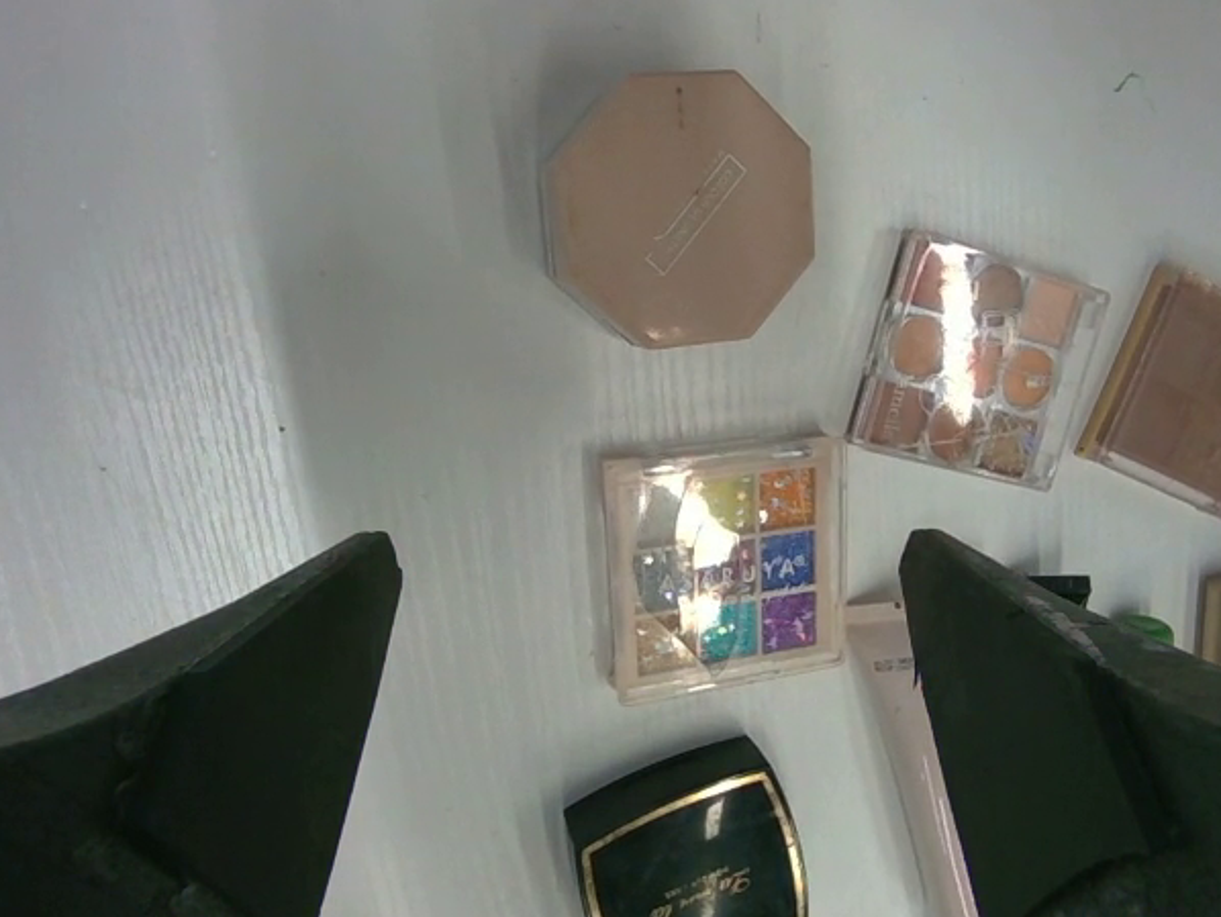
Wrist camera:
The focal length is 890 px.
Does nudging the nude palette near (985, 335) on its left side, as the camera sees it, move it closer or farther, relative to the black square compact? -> Farther
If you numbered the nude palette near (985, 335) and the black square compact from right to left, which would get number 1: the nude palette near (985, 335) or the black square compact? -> The nude palette
